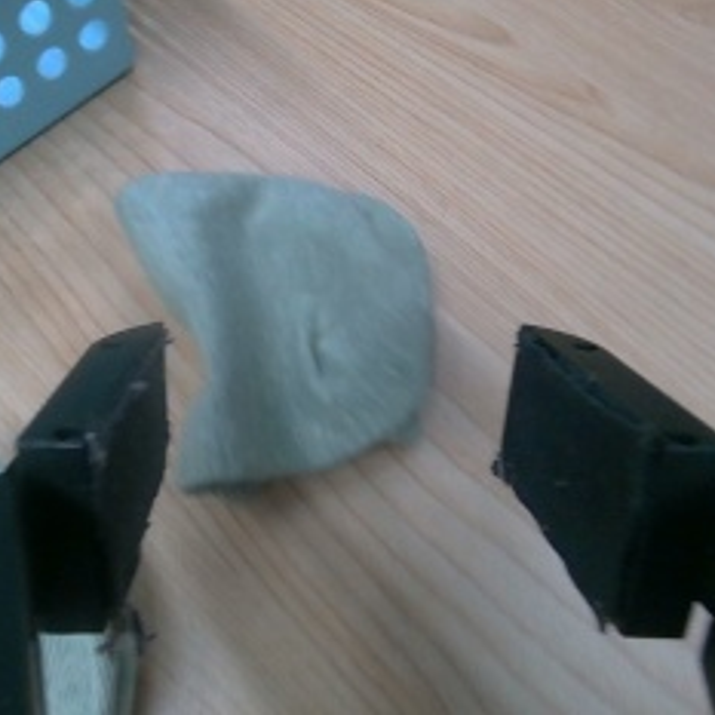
How wide is the grey-green sock seen at (x=283, y=262) from the gripper's point of view? A rough figure will do. Reply in plain English.
Answer: A gripper closing on the grey-green sock seen at (x=283, y=262) needs an opening of about 6 centimeters.
Compute the depth of the grey-green sock seen at (x=283, y=262) in camera coordinates. A rough figure will do. Reply in plain English.
Answer: Measured from the camera, the grey-green sock seen at (x=283, y=262) is 17 centimeters away.
